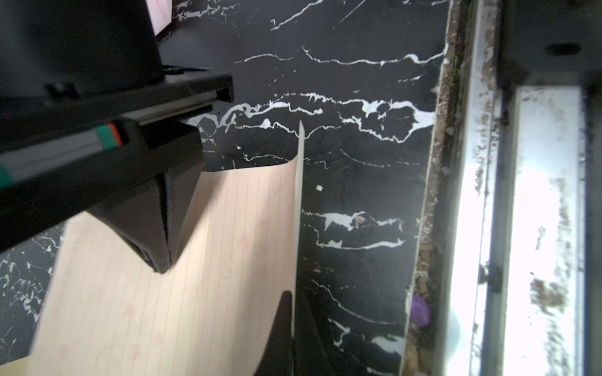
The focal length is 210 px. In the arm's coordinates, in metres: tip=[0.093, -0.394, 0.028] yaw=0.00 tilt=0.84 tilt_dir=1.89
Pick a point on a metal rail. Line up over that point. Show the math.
Metal rail: pixel (472, 195)
Where the gripper would land: (306, 295)
Error right in the picture ~ 0.082 m
Error up in the picture ~ 0.043 m
Picture right, in the arm's axes = (cos(yaw), sin(yaw)) = (cos(0.00), sin(0.00)) = (1.000, 0.000)
Picture up, in the arm's axes = (-sin(yaw), cos(yaw)) = (0.000, 1.000)
Move = error right * picture right + error up * picture up = 0.082 * (1.000, 0.000) + 0.043 * (0.000, 1.000) = (0.082, 0.043) m
Goal = tip + move = (0.093, -0.394) + (0.082, 0.043) = (0.175, -0.351) m
Distance to move = sqrt(0.082**2 + 0.043**2) = 0.093 m
Lined up before the move (within 0.02 m)? 0.093 >= 0.02, so no
